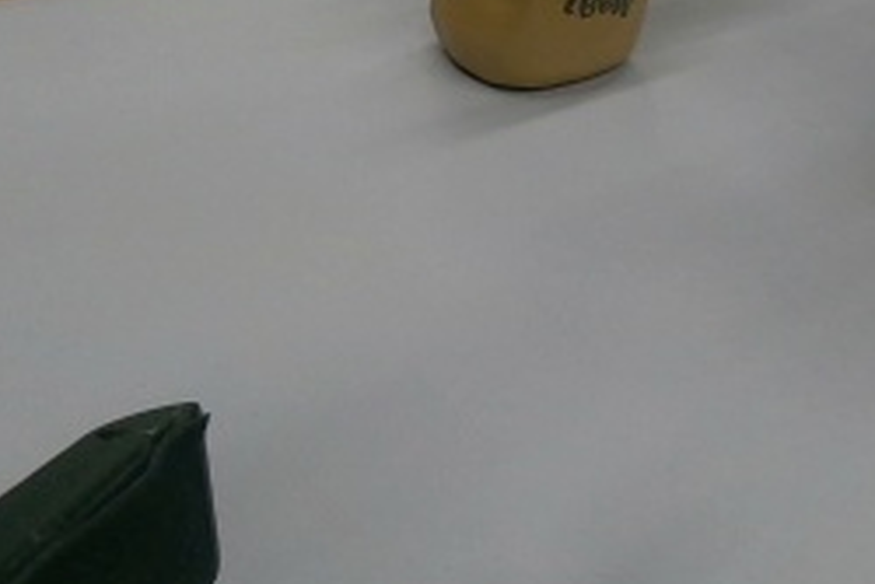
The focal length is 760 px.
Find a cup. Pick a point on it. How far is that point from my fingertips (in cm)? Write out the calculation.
Where the fingertips would meet: pixel (562, 435), depth ≈ 11.4 cm
Cup: pixel (544, 26), depth ≈ 27.1 cm
Forward = object depth − fingertip depth = 27.1 − 11.4 = 15.7 cm
Right of the fingertips ≈ 0.7 cm
Down from the fingertips ≈ -13.6 cm
Total distance = √(forward² + right² + down²) = √(15.7² + 0.7² + (-13.6)²) = 20.8 cm
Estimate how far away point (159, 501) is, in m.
0.078
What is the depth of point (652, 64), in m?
0.318
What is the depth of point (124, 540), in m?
0.072
